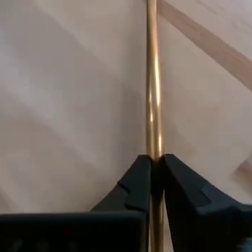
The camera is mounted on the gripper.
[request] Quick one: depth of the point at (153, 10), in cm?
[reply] The distance from the camera to the point at (153, 10) is 12.9 centimetres.
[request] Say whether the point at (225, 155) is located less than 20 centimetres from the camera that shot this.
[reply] Yes.
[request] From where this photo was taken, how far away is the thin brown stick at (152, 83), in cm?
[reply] From where the picture was taken, the thin brown stick at (152, 83) is about 12.3 centimetres away.
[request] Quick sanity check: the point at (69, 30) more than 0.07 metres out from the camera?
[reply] Yes.
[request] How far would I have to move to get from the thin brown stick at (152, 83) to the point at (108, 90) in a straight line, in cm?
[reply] The distance from the thin brown stick at (152, 83) to the point at (108, 90) is 2.5 centimetres.
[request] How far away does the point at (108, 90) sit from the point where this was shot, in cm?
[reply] The estimated depth of the point at (108, 90) from the camera is 12.7 centimetres.
